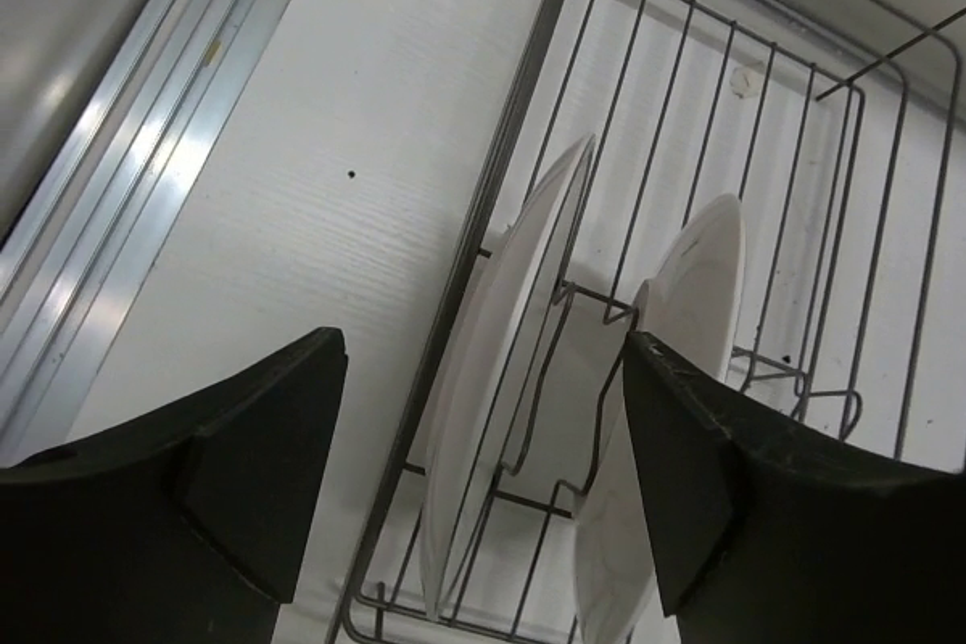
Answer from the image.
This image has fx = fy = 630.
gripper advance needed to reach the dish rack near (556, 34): 26.2 centimeters
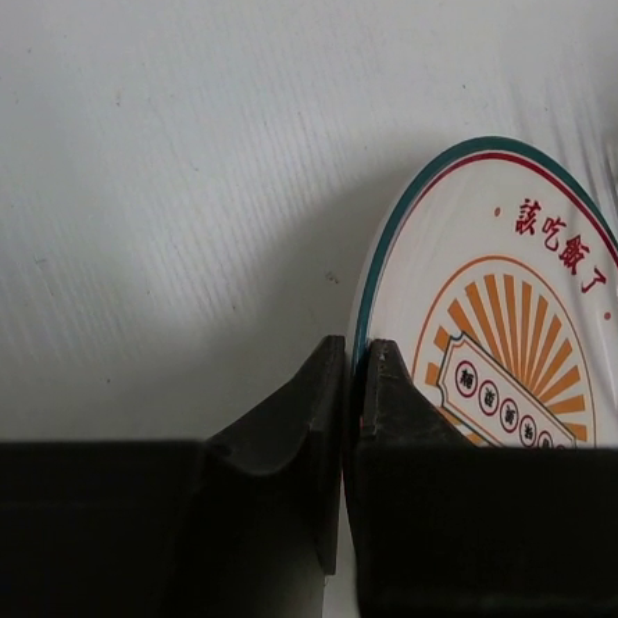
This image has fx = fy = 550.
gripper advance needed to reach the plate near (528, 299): 5.0 centimeters
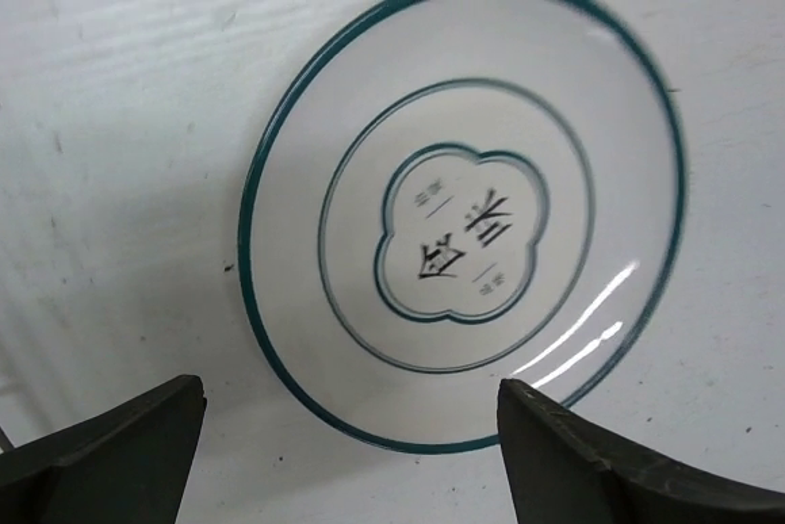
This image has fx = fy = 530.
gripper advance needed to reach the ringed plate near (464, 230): 9.1 centimeters
